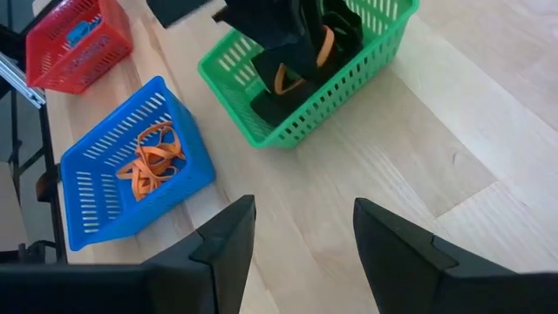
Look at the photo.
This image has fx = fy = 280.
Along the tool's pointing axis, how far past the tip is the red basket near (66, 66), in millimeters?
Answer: 297mm
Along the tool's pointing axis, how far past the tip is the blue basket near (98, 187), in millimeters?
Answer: 187mm
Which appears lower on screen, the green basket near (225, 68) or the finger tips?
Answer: the finger tips
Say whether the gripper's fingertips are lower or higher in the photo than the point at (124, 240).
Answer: higher
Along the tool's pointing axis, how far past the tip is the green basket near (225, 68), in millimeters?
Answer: 178mm
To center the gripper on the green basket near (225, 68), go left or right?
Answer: left
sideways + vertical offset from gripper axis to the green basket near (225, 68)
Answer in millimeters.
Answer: 61mm left, 42mm up
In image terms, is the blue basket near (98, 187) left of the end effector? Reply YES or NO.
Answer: YES
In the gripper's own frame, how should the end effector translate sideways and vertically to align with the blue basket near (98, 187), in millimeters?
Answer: 214mm left, 84mm down
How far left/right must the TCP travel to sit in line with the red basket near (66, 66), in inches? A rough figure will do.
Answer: 12in left
